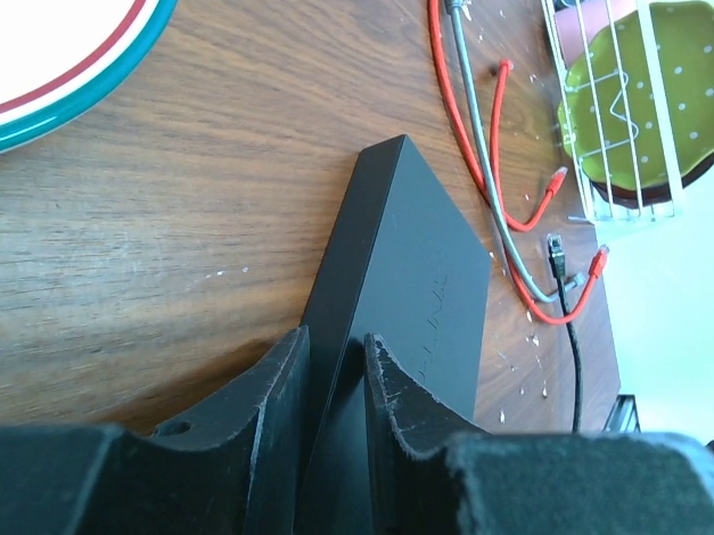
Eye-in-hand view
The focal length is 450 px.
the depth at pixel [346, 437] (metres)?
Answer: 0.135 metres.
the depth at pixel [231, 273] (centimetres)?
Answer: 14.3 centimetres.
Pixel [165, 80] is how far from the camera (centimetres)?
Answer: 13.4 centimetres.
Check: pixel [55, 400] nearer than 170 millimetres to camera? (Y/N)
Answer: Y.
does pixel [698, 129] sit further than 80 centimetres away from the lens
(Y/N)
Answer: N.
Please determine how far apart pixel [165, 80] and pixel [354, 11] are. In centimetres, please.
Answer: 13.0 centimetres.
